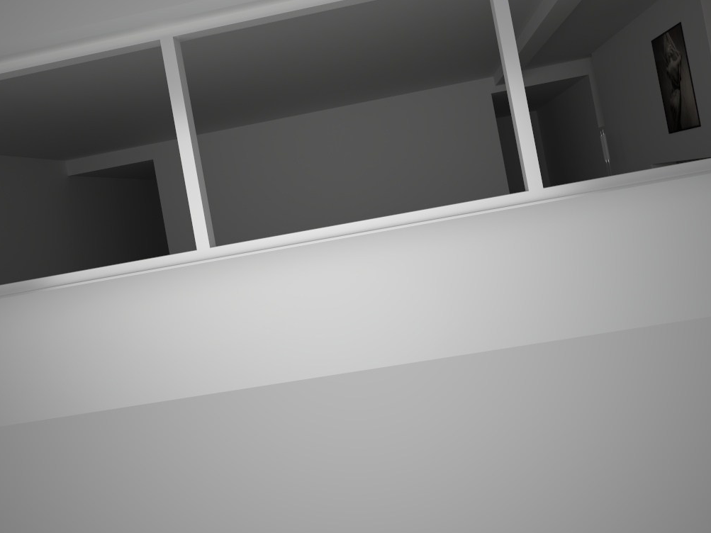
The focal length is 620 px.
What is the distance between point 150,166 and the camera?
10318 millimetres

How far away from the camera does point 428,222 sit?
3.55 metres

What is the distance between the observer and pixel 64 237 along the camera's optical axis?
936 cm

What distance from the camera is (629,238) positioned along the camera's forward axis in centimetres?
375

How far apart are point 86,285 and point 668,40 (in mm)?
5704

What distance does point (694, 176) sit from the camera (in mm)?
3673

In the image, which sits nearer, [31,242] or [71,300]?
[71,300]

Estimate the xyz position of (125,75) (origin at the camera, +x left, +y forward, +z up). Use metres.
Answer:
(2.01, 5.31, 1.66)

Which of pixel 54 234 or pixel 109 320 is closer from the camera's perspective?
pixel 109 320

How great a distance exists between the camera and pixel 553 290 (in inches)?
151

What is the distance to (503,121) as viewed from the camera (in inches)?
502

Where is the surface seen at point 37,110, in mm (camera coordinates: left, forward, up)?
(3152, 6041, 1531)

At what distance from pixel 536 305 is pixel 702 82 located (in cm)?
324

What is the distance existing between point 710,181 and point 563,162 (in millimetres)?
7892

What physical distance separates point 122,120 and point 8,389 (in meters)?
3.94

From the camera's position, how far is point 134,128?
7923 millimetres

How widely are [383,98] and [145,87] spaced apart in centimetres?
407

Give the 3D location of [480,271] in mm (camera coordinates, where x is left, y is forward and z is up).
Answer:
(-766, 3864, -31)

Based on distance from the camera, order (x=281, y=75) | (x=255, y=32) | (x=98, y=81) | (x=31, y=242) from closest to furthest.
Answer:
(x=255, y=32), (x=98, y=81), (x=281, y=75), (x=31, y=242)

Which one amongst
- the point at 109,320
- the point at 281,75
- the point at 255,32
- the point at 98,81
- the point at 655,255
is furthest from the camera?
the point at 281,75

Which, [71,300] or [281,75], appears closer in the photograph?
[71,300]

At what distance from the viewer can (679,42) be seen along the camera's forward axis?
5.74 metres

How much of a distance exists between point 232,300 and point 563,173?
29.3 feet
